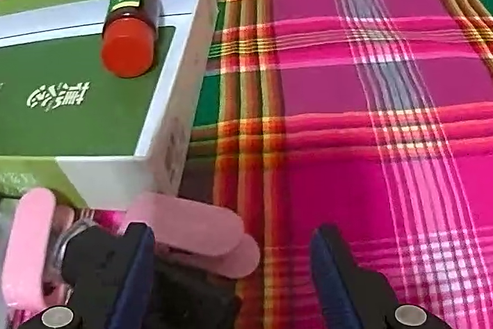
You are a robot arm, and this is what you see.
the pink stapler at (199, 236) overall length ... 1.9 inches.
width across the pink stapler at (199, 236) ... 0.8 inches.
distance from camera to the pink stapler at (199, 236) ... 5.3 inches.
